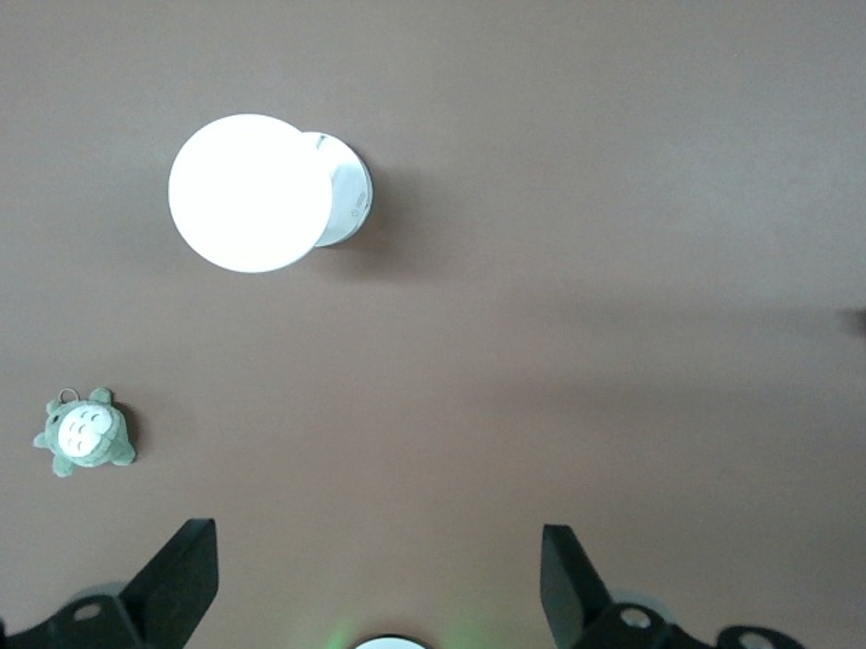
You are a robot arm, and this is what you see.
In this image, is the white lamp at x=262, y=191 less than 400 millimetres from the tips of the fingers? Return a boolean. true
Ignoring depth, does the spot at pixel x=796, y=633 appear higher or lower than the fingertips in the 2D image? lower
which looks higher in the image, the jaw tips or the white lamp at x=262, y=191 the white lamp at x=262, y=191
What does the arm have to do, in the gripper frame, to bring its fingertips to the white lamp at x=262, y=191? 100 millimetres to the left, 154 millimetres up, 248 millimetres forward
